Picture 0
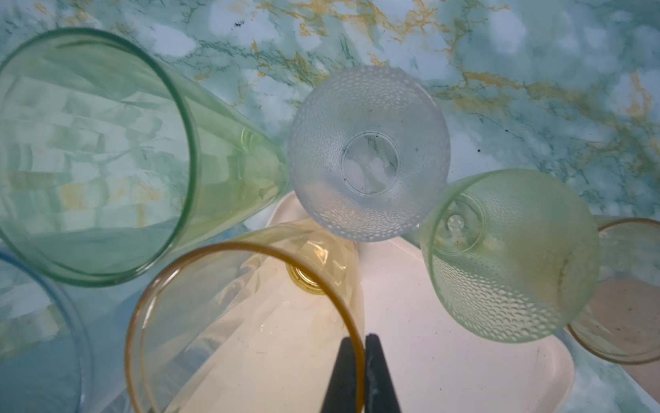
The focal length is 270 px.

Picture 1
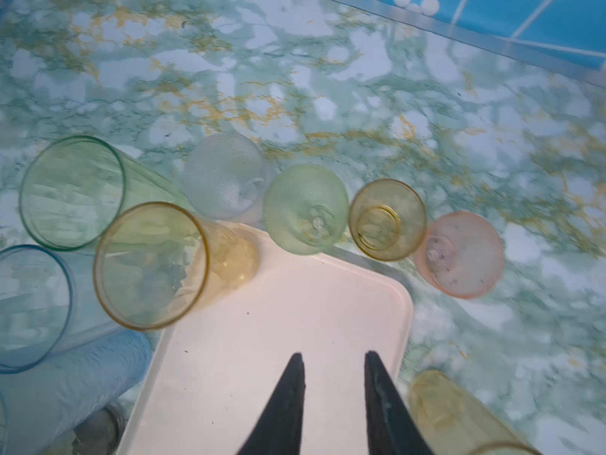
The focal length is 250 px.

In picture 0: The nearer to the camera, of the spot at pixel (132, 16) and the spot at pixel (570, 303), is the spot at pixel (570, 303).
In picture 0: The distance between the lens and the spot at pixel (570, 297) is 4.8 inches.
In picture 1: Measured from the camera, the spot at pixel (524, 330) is 10.8 inches away.
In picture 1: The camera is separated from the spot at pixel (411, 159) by 12.4 inches.
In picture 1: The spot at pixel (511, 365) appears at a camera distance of 10.7 inches.
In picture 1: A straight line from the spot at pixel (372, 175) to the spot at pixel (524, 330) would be 9.7 inches long.
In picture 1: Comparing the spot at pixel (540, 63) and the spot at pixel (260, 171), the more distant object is the spot at pixel (540, 63).
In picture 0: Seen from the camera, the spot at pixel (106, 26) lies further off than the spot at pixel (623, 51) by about 2.0 inches.
